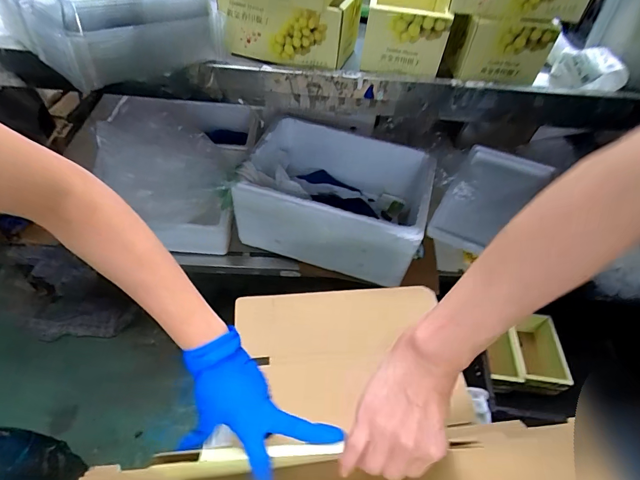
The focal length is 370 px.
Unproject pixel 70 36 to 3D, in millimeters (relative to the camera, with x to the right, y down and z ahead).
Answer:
(-349, -285, 513)

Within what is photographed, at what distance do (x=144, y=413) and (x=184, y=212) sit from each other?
0.62 m

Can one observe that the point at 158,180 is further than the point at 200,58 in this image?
Yes

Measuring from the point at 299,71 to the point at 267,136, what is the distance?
665mm

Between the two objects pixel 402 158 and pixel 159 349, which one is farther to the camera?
pixel 402 158

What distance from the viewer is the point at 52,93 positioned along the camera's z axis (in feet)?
5.65

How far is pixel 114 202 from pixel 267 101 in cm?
56.1

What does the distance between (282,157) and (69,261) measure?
2.624 feet

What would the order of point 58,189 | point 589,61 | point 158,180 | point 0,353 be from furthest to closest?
point 0,353
point 158,180
point 589,61
point 58,189

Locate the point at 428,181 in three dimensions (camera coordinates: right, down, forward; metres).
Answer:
(0.401, -0.217, 1.358)

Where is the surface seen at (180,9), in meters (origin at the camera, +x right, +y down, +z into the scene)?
(-0.258, -0.425, 0.674)

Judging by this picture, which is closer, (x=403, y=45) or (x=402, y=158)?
(x=403, y=45)

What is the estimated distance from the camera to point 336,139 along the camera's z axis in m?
1.45

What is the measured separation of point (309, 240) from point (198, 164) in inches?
15.09

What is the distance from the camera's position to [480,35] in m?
0.73

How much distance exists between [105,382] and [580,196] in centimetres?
134.4

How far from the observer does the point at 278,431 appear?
0.36 metres

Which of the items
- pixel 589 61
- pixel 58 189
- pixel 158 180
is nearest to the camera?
pixel 58 189

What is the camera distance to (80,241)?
12.50 inches

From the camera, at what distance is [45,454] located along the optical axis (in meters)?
0.65

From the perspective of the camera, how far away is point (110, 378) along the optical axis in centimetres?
117.4

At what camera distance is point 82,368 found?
119.5 centimetres

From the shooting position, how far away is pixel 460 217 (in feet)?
4.12
